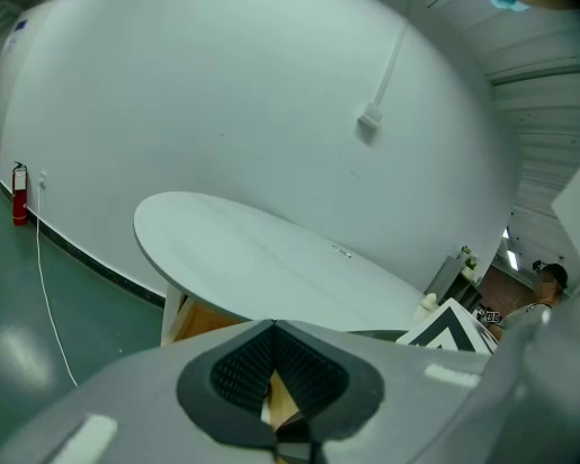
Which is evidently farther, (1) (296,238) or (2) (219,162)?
(2) (219,162)

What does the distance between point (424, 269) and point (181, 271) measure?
128.3cm

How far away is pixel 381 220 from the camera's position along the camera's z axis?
78.6 centimetres

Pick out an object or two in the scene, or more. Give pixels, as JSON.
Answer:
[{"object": "red fire extinguisher", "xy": [17, 192]}]

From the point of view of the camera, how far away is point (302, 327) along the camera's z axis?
95 mm

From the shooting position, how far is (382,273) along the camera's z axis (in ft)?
2.19

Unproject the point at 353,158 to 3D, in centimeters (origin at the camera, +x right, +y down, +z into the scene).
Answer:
(27.1, -31.2, 67.6)

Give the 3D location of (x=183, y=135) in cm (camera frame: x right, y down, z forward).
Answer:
(-41.5, -38.7, 54.3)

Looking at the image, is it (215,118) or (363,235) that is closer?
(215,118)

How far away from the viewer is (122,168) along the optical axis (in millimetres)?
521

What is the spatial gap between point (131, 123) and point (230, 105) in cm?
45.2

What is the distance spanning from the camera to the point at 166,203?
0.29 m

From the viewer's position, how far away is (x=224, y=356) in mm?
59

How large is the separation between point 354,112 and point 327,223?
0.50 meters

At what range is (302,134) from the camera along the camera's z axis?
0.62 m

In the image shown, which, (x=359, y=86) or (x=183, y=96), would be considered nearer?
(x=183, y=96)

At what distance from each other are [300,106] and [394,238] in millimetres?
768

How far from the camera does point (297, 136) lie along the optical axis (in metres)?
0.62
